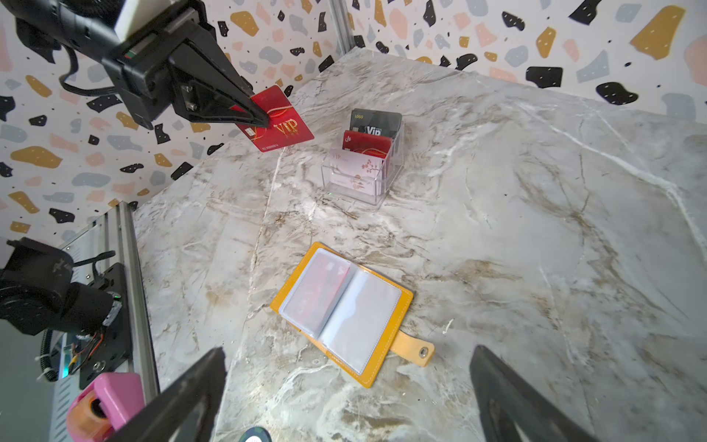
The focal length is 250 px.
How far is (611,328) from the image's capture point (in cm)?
22.4

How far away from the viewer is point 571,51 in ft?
1.24

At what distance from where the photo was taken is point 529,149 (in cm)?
35.4

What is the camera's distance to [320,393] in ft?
0.85

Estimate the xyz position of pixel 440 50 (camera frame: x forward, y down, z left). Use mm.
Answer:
(540, -342, -202)

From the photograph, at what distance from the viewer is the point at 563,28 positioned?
368 mm

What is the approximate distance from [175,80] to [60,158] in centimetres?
54.9

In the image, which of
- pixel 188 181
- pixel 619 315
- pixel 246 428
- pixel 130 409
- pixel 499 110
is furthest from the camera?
pixel 188 181

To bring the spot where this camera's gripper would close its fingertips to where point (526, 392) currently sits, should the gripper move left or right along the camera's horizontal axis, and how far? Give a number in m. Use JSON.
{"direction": "right", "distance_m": 0.051}

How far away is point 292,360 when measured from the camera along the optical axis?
28.7 cm

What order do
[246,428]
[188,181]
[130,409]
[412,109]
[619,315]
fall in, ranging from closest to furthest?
[619,315], [246,428], [130,409], [412,109], [188,181]

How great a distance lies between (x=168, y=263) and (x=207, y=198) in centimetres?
13.8

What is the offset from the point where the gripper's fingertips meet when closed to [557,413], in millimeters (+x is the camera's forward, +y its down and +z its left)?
(-31, -4, -54)

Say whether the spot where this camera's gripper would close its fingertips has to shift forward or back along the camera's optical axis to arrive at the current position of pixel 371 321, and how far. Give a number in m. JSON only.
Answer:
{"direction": "forward", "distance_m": 0.184}

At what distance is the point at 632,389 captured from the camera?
0.20 m

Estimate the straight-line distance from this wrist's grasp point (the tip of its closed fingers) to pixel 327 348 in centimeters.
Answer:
20.1

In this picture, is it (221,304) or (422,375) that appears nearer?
(422,375)

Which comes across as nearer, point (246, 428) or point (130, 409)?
point (246, 428)

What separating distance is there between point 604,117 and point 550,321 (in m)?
0.30

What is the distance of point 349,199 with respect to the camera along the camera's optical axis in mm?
397

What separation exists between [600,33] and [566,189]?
0.23 metres

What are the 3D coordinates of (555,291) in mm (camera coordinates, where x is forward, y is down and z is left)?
(251, 70, -210)

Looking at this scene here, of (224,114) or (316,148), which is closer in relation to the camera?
(224,114)

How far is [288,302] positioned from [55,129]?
592mm

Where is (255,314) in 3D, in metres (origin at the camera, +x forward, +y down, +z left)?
(0.334, 0.121, 0.125)

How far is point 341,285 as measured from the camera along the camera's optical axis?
1.011ft
